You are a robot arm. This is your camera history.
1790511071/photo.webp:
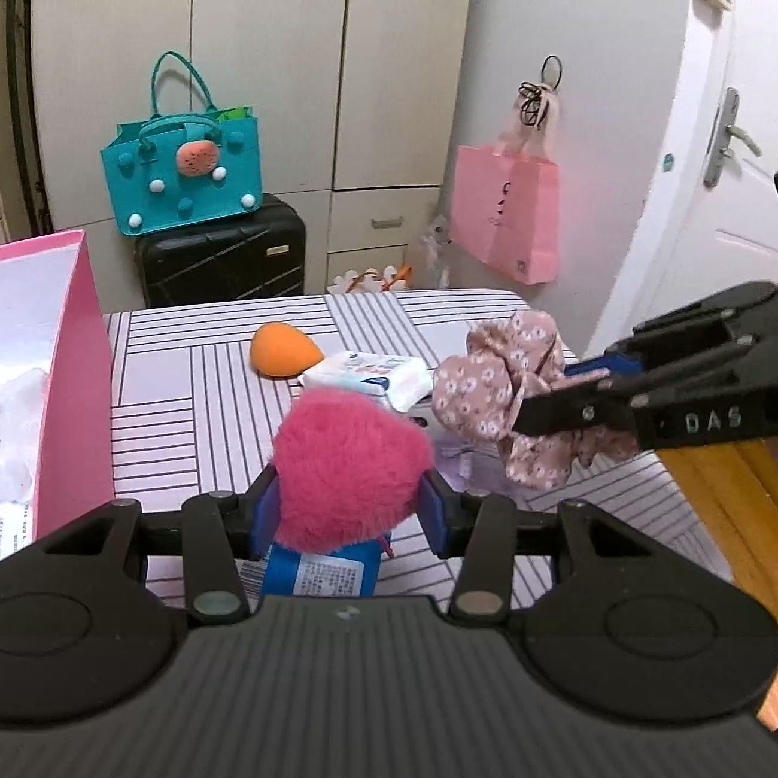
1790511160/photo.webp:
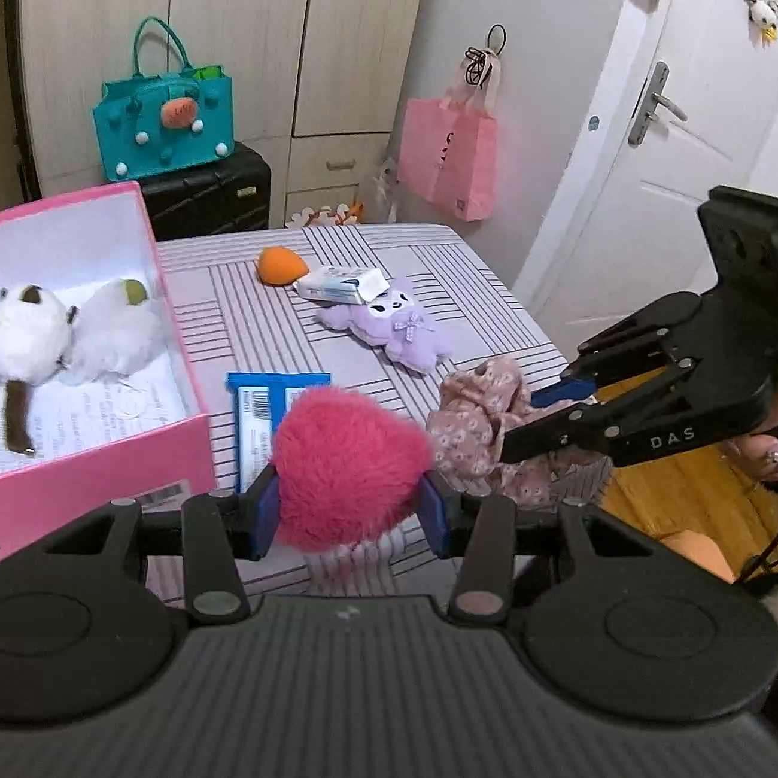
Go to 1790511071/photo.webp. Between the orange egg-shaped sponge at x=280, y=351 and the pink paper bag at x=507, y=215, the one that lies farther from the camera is the pink paper bag.
